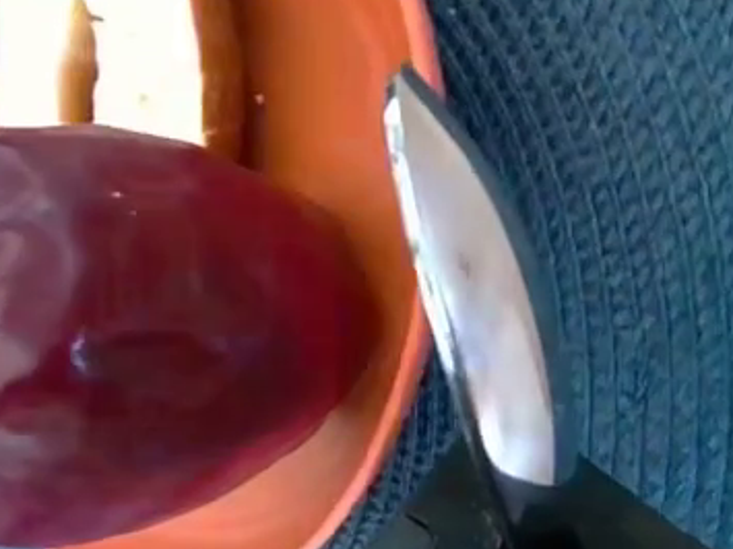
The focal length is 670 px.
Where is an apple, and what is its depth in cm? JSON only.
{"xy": [133, 292], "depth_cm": 9.4}
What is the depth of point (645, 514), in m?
0.072
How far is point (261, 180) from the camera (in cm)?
12.3
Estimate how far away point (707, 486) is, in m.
0.120
